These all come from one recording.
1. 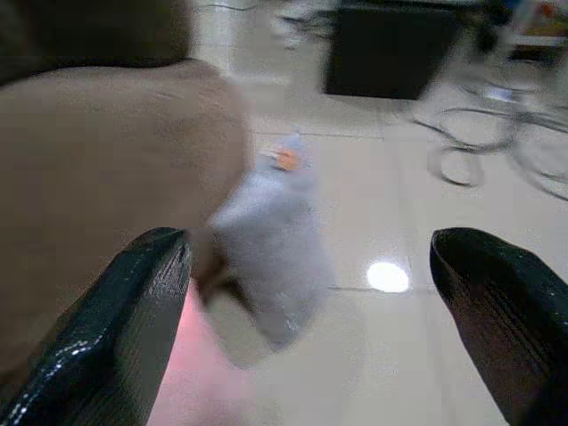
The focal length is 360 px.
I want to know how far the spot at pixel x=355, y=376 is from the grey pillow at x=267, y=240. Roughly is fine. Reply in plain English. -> Straight-line distance, the spot at pixel x=355, y=376 to the grey pillow at x=267, y=240: 15in.
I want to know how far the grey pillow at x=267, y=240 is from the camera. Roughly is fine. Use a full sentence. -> The camera is separated from the grey pillow at x=267, y=240 by 23in.
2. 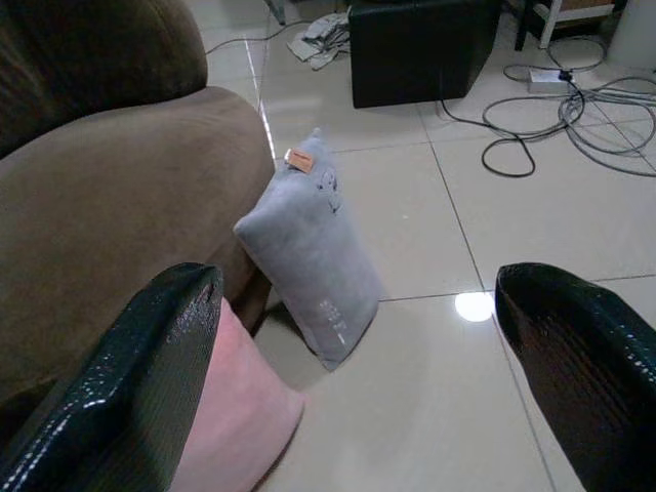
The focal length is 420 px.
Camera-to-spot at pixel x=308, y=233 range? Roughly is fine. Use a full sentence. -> Relative to the camera, the spot at pixel x=308, y=233 sits at a depth of 26in.
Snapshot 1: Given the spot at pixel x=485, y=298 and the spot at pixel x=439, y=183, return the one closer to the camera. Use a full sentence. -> Comparing the spot at pixel x=485, y=298 and the spot at pixel x=439, y=183, the smaller distance from the camera belongs to the spot at pixel x=485, y=298.
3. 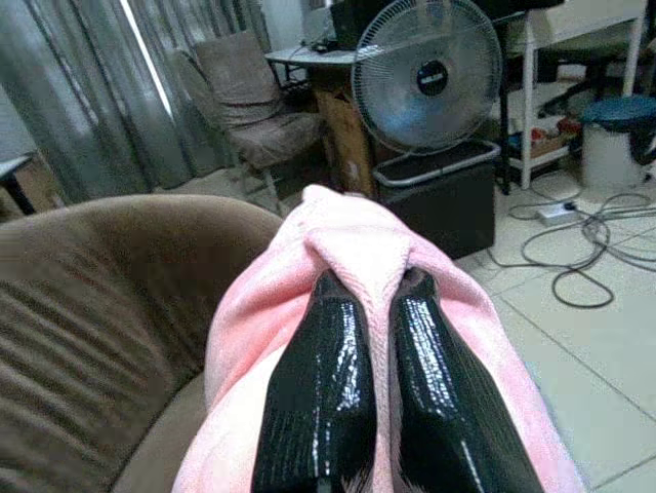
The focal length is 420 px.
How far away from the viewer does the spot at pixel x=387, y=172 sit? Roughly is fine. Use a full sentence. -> The depth of the spot at pixel x=387, y=172 is 54in.
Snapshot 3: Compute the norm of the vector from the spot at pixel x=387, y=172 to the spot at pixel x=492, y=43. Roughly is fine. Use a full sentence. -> The direct distance between the spot at pixel x=387, y=172 and the spot at pixel x=492, y=43 works out to 19in.
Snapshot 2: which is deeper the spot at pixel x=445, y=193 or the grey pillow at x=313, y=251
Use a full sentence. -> Comparing the spot at pixel x=445, y=193 with the grey pillow at x=313, y=251, the object at greater depth is the spot at pixel x=445, y=193.
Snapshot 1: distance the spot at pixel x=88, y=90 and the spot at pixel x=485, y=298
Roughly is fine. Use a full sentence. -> As the crow flies, the spot at pixel x=88, y=90 to the spot at pixel x=485, y=298 is 30in.
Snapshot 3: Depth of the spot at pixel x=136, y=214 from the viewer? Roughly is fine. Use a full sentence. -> The photo places the spot at pixel x=136, y=214 at a depth of 28in.
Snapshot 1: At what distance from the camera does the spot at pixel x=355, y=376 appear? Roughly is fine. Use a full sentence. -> The spot at pixel x=355, y=376 lies at roughly 29in from the camera.
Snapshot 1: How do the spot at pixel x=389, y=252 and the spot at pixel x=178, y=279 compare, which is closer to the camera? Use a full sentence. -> Measured from the camera, the closer of the spot at pixel x=389, y=252 and the spot at pixel x=178, y=279 is the spot at pixel x=178, y=279.
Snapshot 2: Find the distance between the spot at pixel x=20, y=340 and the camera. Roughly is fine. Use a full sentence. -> The z-distance from the camera to the spot at pixel x=20, y=340 is 20in.
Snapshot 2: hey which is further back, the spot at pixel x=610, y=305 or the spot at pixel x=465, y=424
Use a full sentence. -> In terms of distance to the camera, between the spot at pixel x=610, y=305 and the spot at pixel x=465, y=424 the larger belongs to the spot at pixel x=465, y=424.
